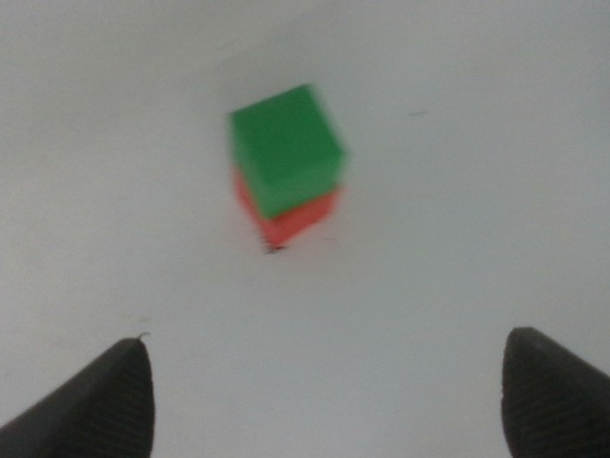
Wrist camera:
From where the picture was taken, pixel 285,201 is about 34.4 cm away.
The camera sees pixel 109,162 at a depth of 41.7 cm.
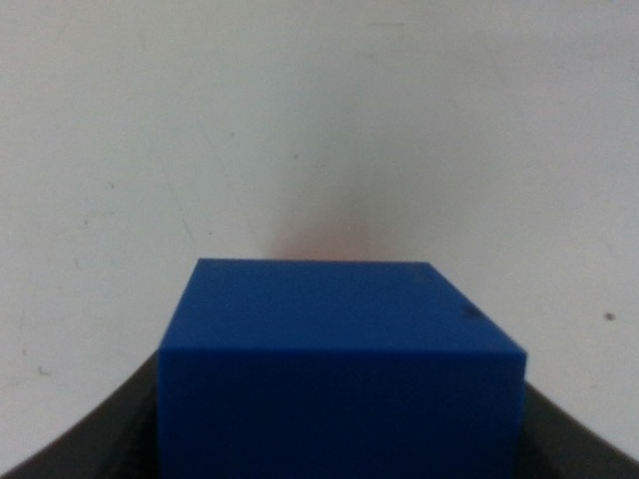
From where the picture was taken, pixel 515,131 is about 27.1 cm away.
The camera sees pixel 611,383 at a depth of 27.2 cm.
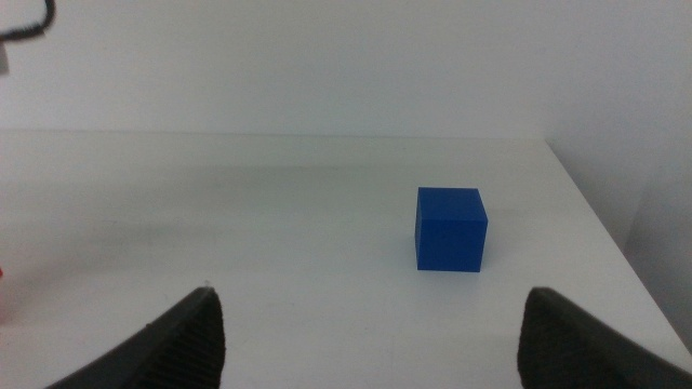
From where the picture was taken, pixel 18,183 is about 51.4 cm away.
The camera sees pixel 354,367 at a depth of 31.6 cm.
